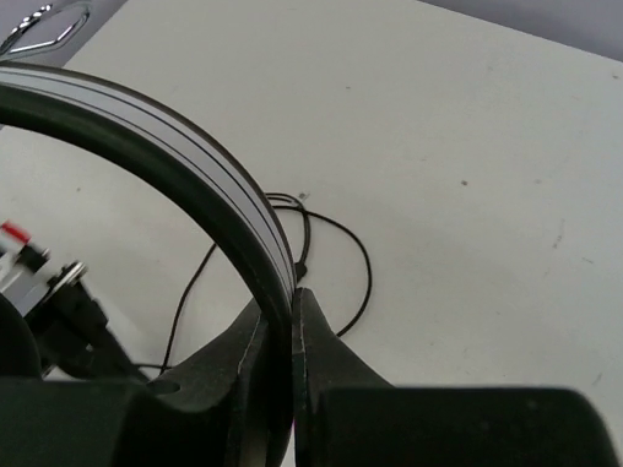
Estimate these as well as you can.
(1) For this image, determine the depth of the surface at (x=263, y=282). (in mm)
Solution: 109 millimeters
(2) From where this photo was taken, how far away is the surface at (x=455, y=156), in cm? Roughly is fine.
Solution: 55 centimeters
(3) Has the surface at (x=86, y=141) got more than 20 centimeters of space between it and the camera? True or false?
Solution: false
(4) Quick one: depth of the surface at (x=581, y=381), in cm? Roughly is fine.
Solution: 42 centimeters
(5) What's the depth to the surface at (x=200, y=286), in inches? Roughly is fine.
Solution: 22 inches
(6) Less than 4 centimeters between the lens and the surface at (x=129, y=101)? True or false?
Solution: false
